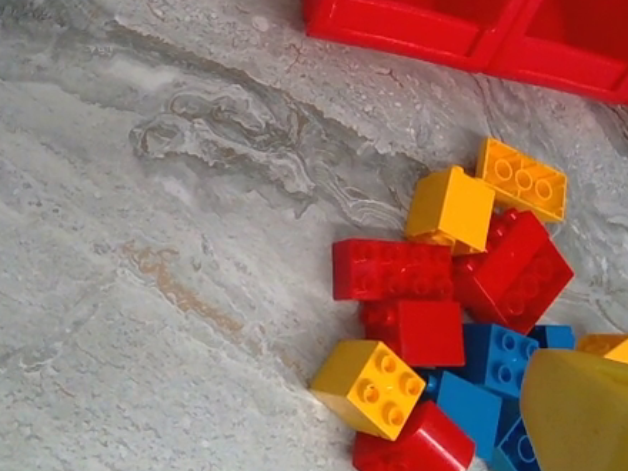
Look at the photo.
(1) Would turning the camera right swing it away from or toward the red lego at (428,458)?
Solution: toward
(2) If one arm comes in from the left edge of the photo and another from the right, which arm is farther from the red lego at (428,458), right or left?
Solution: left
